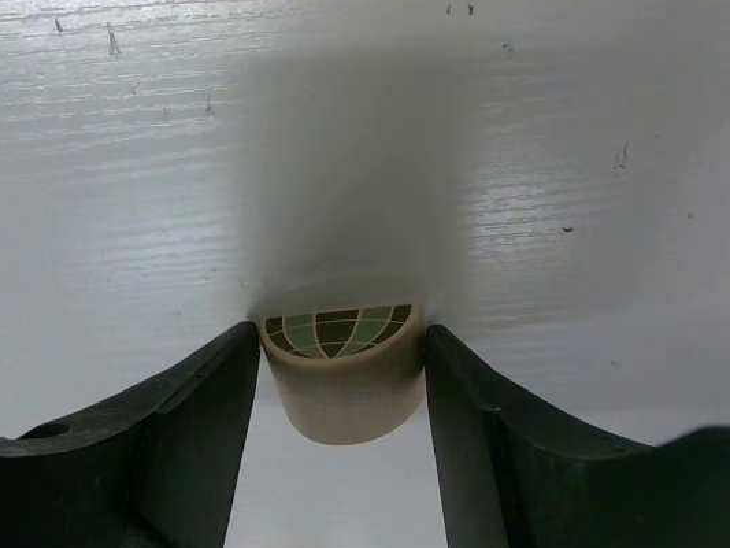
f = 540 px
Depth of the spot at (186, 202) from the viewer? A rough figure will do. approx. 13 centimeters
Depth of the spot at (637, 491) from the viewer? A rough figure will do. approx. 4 centimeters
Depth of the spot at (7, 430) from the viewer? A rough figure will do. approx. 17 centimeters
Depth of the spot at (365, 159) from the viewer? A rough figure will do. approx. 12 centimeters
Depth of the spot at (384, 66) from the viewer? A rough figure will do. approx. 11 centimeters
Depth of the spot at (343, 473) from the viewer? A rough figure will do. approx. 18 centimeters
